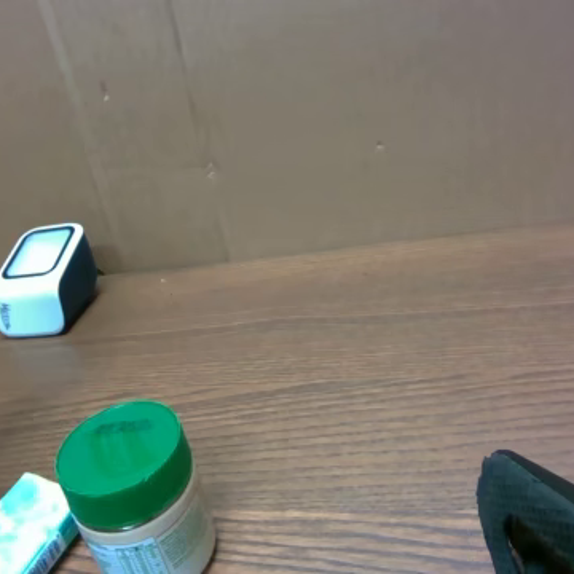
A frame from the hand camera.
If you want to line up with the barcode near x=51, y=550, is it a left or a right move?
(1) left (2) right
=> (1)
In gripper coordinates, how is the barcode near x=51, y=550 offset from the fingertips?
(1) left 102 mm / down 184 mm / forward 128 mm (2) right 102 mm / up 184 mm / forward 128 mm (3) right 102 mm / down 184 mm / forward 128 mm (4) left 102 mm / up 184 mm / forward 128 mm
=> (1)
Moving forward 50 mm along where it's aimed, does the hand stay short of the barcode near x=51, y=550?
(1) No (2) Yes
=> (2)
